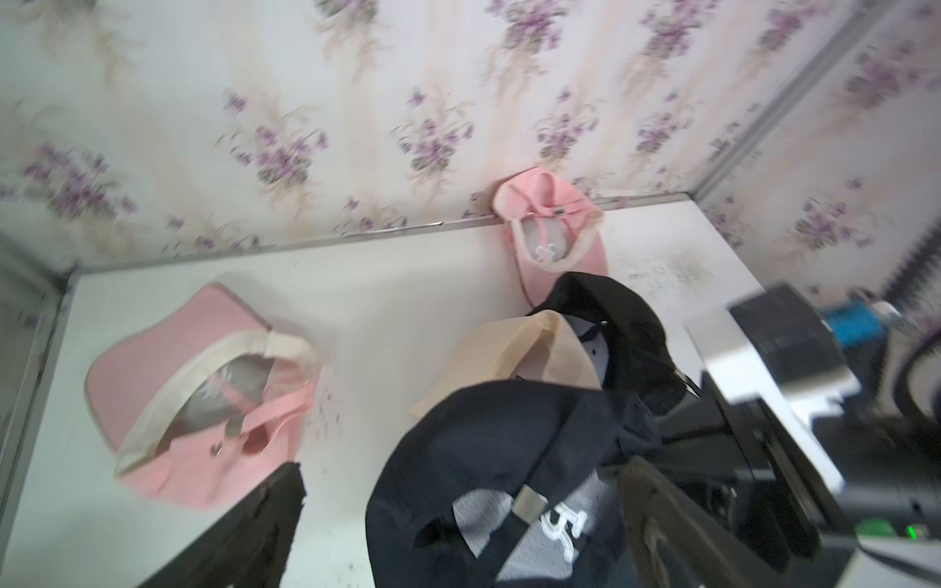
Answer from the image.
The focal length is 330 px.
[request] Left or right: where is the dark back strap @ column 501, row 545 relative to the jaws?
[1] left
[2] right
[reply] [2] right
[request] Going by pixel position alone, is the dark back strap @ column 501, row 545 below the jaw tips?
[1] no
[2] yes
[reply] [2] yes
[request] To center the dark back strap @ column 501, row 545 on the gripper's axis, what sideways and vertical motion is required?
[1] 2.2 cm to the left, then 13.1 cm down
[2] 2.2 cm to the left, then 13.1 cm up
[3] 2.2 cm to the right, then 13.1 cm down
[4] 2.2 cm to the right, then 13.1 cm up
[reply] [3] 2.2 cm to the right, then 13.1 cm down
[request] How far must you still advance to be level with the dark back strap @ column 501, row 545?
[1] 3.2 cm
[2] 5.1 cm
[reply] [2] 5.1 cm
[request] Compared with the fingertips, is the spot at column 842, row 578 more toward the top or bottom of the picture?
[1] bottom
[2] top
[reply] [1] bottom
